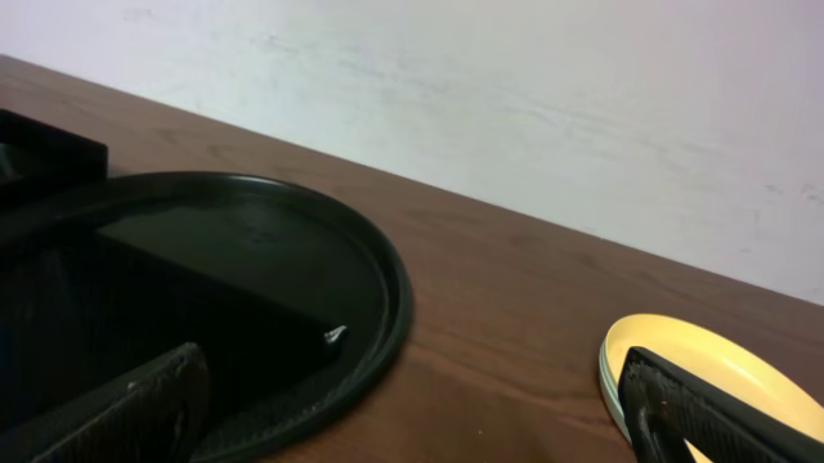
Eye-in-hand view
<question>How far would the fingers have to move in a straight line to touch the yellow plate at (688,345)?</question>
<answer>My estimate: 400 millimeters.</answer>
